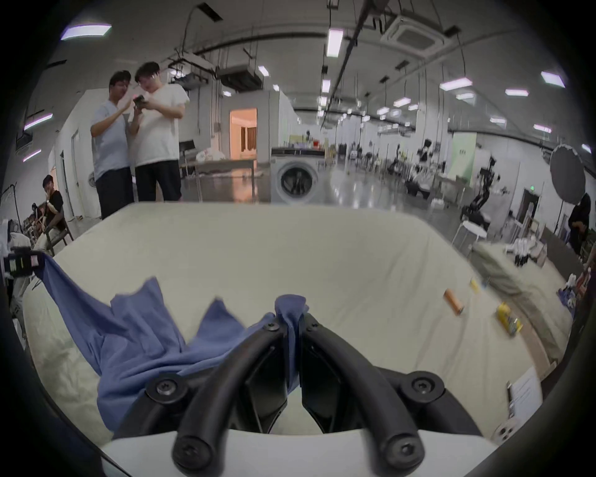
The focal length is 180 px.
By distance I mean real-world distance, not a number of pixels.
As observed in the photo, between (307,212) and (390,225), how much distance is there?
37.5 cm

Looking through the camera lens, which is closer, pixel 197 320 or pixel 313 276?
pixel 197 320

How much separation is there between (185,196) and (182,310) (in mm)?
3654

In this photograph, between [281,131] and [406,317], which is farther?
[281,131]

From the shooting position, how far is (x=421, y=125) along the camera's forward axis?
4466mm

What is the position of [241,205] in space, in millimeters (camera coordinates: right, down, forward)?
(-288, -170, 855)

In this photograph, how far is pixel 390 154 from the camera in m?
6.183

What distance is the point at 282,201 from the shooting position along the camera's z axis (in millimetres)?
1957

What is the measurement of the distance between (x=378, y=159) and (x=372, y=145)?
2.073 feet

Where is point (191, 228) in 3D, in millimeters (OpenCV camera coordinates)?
(-422, -41, 613)

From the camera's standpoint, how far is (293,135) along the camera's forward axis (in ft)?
21.031

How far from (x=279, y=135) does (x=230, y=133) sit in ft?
6.309

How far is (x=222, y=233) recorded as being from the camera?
0.589 metres

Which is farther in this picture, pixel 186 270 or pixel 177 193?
pixel 177 193

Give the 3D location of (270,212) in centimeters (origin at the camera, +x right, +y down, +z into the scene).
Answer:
(-12.4, -11.6, 77.3)

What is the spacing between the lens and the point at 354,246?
1.794ft

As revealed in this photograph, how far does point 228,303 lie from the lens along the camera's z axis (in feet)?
1.100

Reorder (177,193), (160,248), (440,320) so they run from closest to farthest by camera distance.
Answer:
(440,320)
(160,248)
(177,193)

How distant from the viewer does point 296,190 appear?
1958 mm

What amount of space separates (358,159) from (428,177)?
129.45 inches

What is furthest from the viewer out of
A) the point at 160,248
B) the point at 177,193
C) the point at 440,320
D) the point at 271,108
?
the point at 271,108

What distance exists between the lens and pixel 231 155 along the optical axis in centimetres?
614.0

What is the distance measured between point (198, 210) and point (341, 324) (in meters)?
0.814
